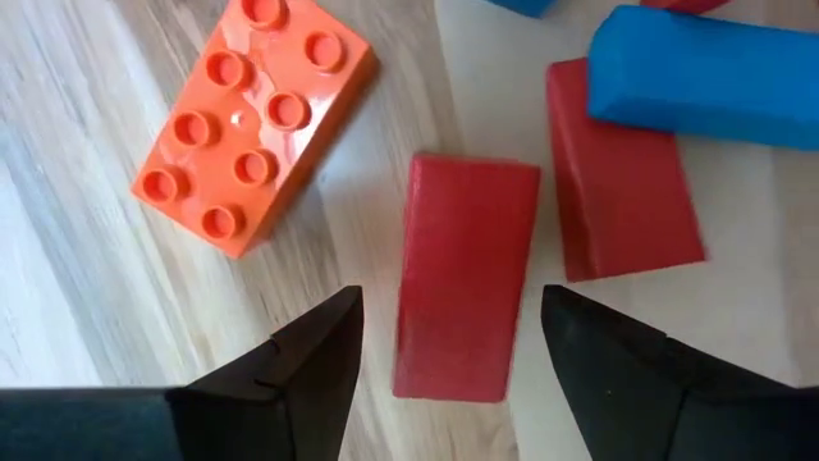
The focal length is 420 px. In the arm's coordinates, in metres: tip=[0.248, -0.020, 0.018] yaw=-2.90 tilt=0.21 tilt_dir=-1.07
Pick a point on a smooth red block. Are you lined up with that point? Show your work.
Smooth red block: at (463, 277)
Going straight down, the gripper lands at: (451, 306)
Error right in the image ≈ 0.003 m
Error up in the image ≈ 0.012 m
Image right, in the arm's axes = (cos(yaw), sin(yaw)) = (cos(-2.90), sin(-2.90)) = (-0.971, -0.239)
Image up, in the arm's axes = (-sin(yaw), cos(yaw)) = (0.239, -0.971)
Move = error right × image right + error up × image up = 0.003 × (-0.971, -0.239) + 0.012 × (0.239, -0.971) = (0.000, -0.012) m
Target = tip + move = (0.248, -0.020) + (0.000, -0.012) = (0.248, -0.032) m
Distance to move = √(0.000² + (-0.012)²) = 0.012 m
Lined up (within 0.02 m)? 0.012 < 0.02, so yes
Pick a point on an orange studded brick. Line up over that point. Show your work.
Orange studded brick: at (256, 115)
Going straight down, the gripper lands at: (451, 306)
Error right in the image ≈ -0.045 m
Error up in the image ≈ 0.048 m
Image right, in the arm's axes = (cos(yaw), sin(yaw)) = (cos(-2.90), sin(-2.90)) = (-0.971, -0.239)
Image up, in the arm's axes = (-sin(yaw), cos(yaw)) = (0.239, -0.971)
Move = error right × image right + error up × image up = -0.045 × (-0.971, -0.239) + 0.048 × (0.239, -0.971) = (0.055, -0.036) m
Target = tip + move = (0.248, -0.020) + (0.055, -0.036) = (0.303, -0.056) m
Distance to move = √(0.055² + (-0.036)²) = 0.066 m
Lined up to begin with (within 0.02 m)? 0.066 ≥ 0.02, so no
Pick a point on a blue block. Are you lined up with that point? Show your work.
Blue block: at (704, 77)
Going straight down, the gripper lands at: (451, 306)
Error right in the image ≈ 0.055 m
Error up in the image ≈ 0.055 m
Image right, in the arm's axes = (cos(yaw), sin(yaw)) = (cos(-2.90), sin(-2.90)) = (-0.971, -0.239)
Image up, in the arm's axes = (-sin(yaw), cos(yaw)) = (0.239, -0.971)
Move = error right × image right + error up × image up = 0.055 × (-0.971, -0.239) + 0.055 × (0.239, -0.971) = (-0.040, -0.067) m
Target = tip + move = (0.248, -0.020) + (-0.040, -0.067) = (0.208, -0.087) m
Distance to move = √((-0.040)² + (-0.067)²) = 0.078 m
Lined up (within 0.02 m)? 0.078 ≥ 0.02, so no
